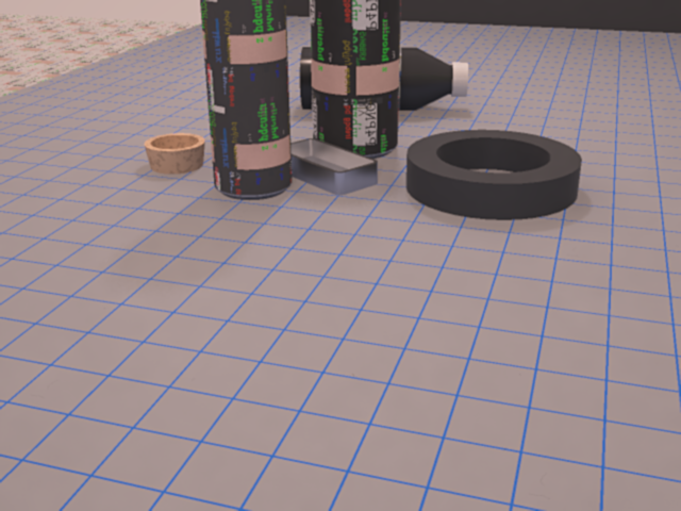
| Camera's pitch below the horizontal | 25 degrees |
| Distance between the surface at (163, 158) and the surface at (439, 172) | 0.201 m |
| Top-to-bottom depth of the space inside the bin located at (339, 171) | 0.013 m |
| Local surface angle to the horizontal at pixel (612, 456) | 0 degrees |
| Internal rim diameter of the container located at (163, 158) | 0.035 m |
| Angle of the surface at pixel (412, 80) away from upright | 11 degrees |
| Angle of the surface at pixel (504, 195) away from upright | 0 degrees |
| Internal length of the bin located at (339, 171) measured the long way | 0.070 m |
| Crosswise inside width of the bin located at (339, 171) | 0.032 m |
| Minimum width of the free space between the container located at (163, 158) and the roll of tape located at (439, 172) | 0.150 m |
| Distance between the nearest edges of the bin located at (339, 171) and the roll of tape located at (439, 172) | 0.020 m |
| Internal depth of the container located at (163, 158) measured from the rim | 0.014 m |
